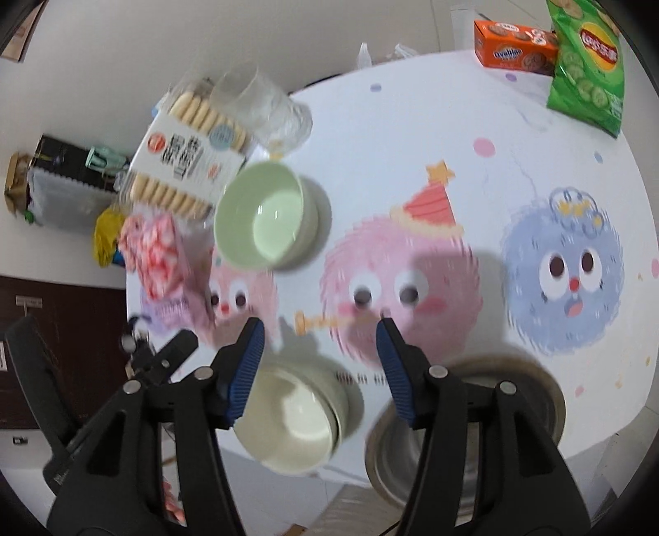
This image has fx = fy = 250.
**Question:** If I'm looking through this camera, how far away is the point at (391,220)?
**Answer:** About 24.4 cm.

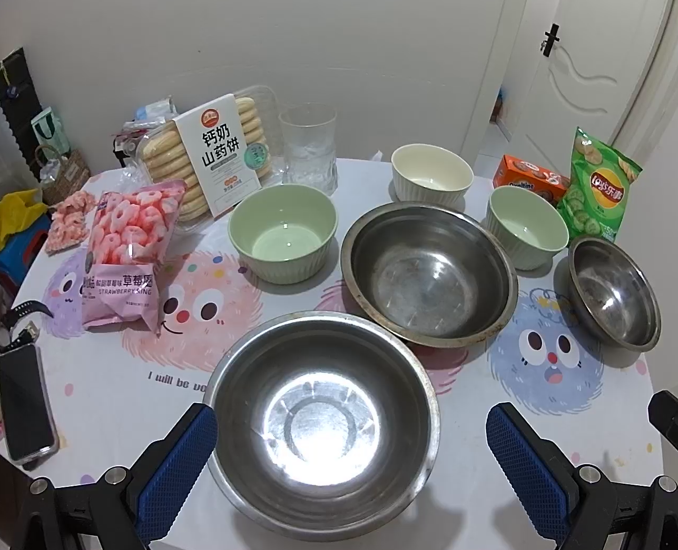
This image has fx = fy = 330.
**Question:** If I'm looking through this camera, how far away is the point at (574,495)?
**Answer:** About 4.9 cm.

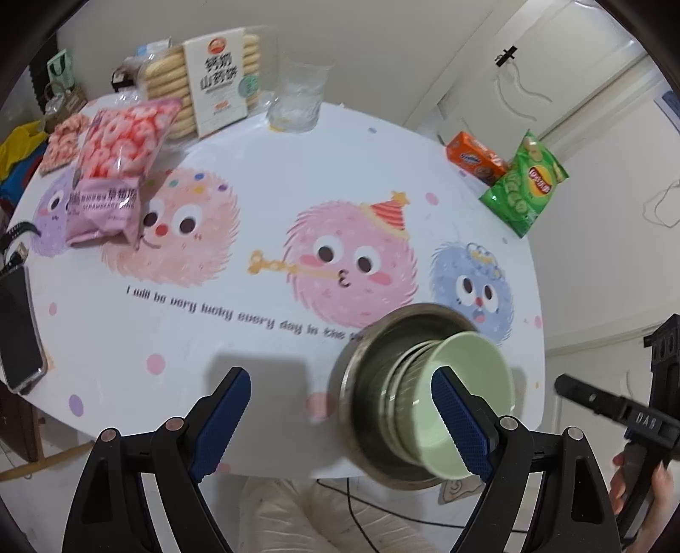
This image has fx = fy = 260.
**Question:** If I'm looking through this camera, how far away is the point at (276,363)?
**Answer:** About 23.7 cm.

